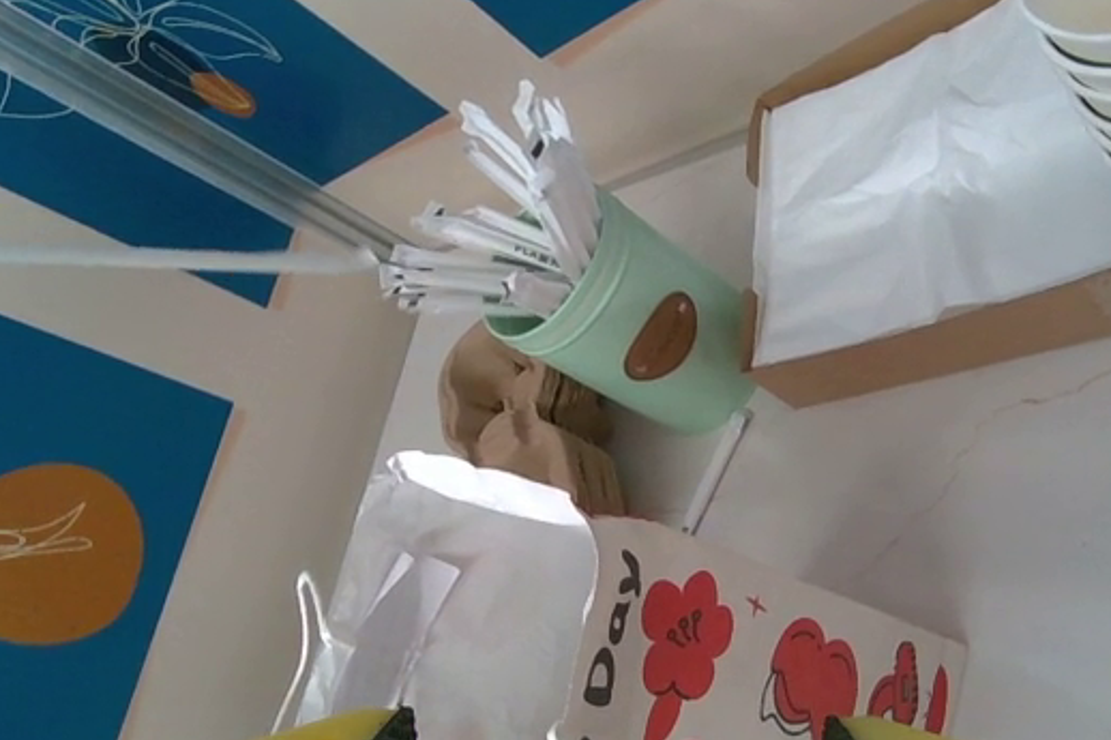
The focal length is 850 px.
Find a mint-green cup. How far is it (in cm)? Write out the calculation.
Position in the image: (646, 329)
Edges: (595, 389), (693, 259)
Apparent span = √((693 - 595)² + (389 - 259)²) = 163 px
True span ≈ 9.8 cm
Depth = focal length × true span / apparent span = 850 × 9.8 / 163 = 51.1 cm
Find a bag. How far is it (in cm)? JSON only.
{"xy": [713, 672], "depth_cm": 26.3}
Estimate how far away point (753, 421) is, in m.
0.539
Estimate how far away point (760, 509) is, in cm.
51.2
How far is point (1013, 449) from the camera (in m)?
0.414
